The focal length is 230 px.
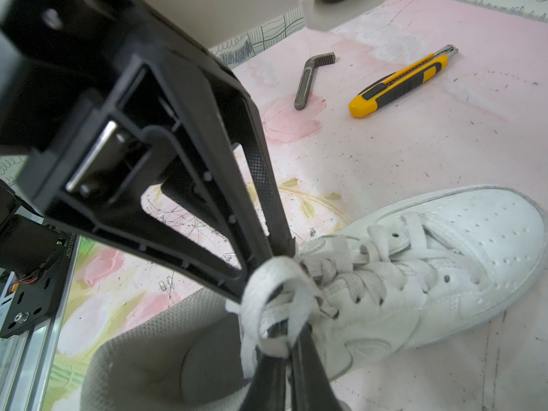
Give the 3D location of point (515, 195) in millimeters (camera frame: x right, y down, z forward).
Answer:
(161, -6, 144)

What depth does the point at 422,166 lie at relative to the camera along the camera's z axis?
233mm

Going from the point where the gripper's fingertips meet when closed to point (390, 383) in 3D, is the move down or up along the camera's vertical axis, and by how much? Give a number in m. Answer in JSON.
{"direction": "down", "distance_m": 0.067}

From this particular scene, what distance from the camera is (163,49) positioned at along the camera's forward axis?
0.208ft

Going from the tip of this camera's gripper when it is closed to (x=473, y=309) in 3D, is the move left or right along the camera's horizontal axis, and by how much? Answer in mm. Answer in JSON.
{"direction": "right", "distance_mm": 103}

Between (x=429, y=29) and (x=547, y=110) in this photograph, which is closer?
(x=547, y=110)

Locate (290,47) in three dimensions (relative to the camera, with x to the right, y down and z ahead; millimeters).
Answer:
(36, -305, 469)

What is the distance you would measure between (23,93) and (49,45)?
14 mm

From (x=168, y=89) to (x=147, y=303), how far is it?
0.268 m

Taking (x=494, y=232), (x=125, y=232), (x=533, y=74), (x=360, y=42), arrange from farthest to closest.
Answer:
(x=360, y=42), (x=533, y=74), (x=494, y=232), (x=125, y=232)

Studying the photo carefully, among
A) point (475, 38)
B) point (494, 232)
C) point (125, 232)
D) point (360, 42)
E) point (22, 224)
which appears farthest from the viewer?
point (360, 42)

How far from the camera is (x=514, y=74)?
249 mm

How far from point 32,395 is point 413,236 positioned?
394 mm

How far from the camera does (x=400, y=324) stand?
0.117 m

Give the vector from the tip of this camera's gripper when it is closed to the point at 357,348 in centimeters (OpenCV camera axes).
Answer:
(3.6, 1.7, 1.6)

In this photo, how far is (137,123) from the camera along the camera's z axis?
0.215ft

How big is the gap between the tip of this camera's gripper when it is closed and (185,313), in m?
0.078

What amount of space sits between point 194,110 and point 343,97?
0.319 meters

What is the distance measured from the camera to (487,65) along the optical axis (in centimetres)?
26.9

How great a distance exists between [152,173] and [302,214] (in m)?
0.189

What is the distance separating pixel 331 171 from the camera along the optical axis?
27.2cm

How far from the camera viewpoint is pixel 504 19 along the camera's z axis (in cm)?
30.1

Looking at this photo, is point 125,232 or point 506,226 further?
point 506,226

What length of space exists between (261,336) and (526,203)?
181 millimetres

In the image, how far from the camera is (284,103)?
37.5 cm

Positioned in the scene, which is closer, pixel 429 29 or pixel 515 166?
pixel 515 166

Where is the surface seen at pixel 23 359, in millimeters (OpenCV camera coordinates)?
(-289, 167, 286)
